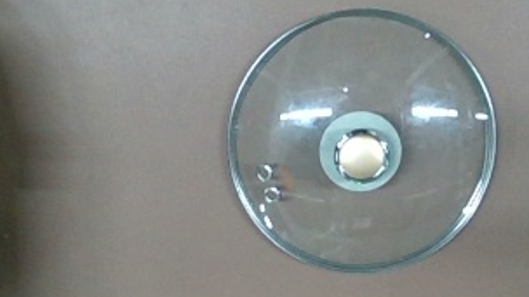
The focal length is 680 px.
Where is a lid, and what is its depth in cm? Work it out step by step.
Pixel: (427, 139)
Opposite edges: (228, 157), (495, 124)
Apparent size = √((495 − 228)² + (157 − 124)²) = 269 px
Physical size ≈ 24.3 cm
Distance = focal length × physical size / apparent size = 680 × 24.3 / 269 = 61.4 cm
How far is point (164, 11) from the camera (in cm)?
60.0
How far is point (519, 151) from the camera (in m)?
0.609
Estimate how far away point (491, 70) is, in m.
0.596
